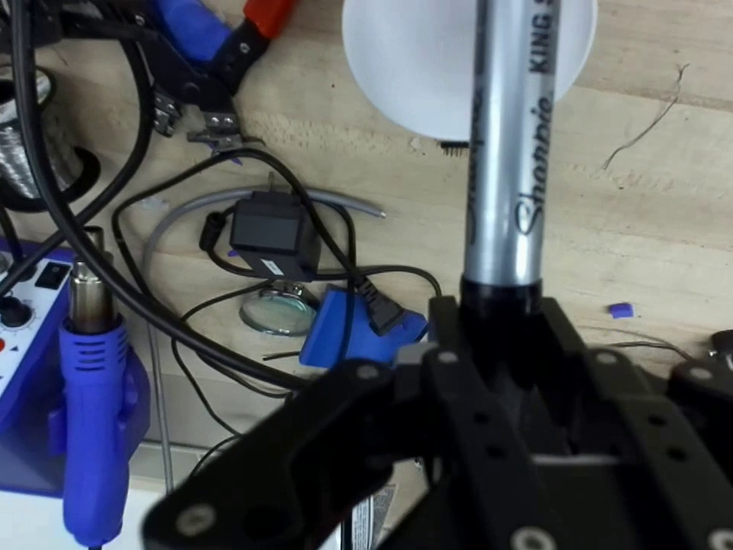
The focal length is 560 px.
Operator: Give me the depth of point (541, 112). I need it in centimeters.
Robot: ~13.5 cm
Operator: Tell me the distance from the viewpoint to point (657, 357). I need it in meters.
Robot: ~0.429 m
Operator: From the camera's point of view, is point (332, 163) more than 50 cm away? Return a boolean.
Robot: false
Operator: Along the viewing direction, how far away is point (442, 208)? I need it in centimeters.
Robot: ~33.5 cm
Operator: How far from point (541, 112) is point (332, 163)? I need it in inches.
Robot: ~7.7 in
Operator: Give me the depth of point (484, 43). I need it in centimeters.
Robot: ~13.4 cm
